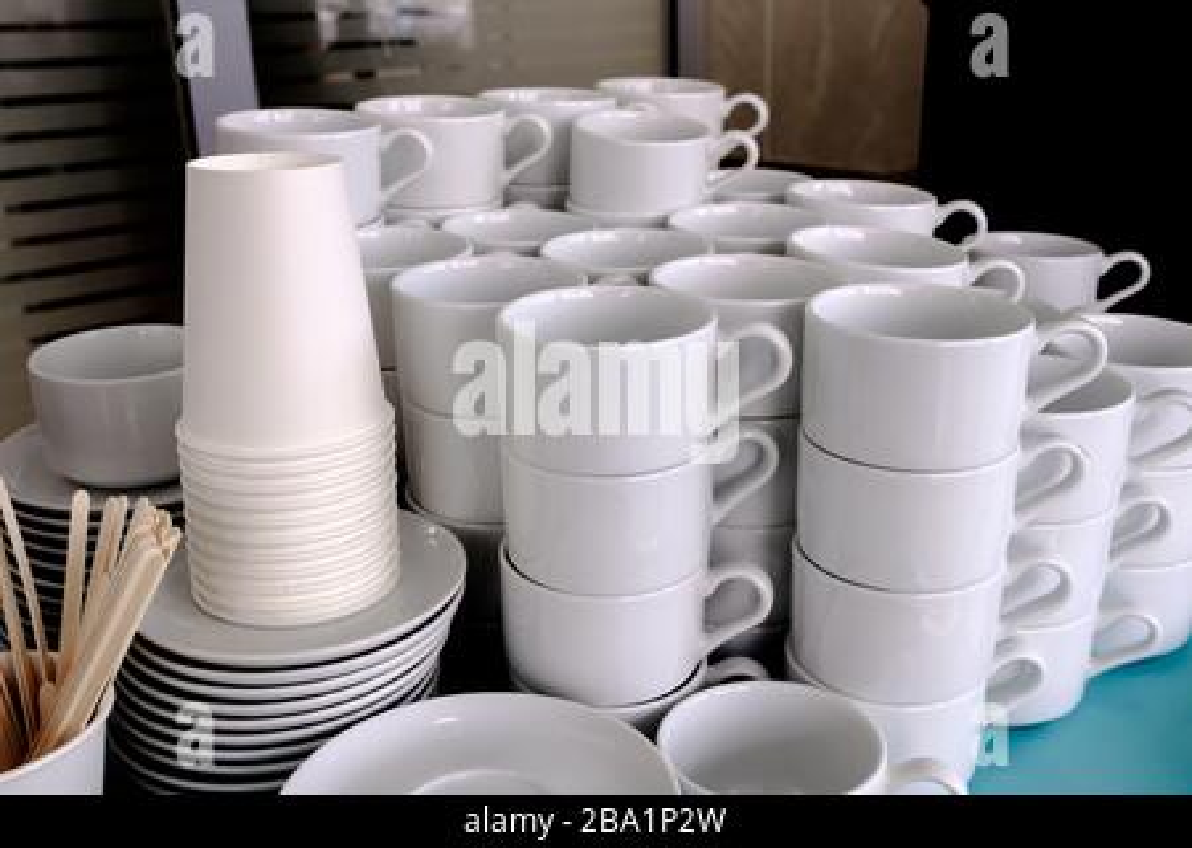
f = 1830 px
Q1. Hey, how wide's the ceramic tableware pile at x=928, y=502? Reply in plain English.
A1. I'd say 112 millimeters.

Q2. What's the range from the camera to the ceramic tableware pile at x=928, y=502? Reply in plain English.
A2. 741 millimeters, roughly.

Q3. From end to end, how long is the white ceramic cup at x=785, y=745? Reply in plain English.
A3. around 129 millimeters

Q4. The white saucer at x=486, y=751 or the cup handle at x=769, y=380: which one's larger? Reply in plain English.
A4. Going with the white saucer.

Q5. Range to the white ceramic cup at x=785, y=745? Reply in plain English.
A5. Roughly 762 millimeters from the viewpoint.

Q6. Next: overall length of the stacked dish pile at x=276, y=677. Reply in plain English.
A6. I'd say 151 millimeters.

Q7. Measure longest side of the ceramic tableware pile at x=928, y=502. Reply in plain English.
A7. Estimated 194 millimeters.

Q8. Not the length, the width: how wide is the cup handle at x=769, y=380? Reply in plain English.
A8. Best guess: 32 millimeters.

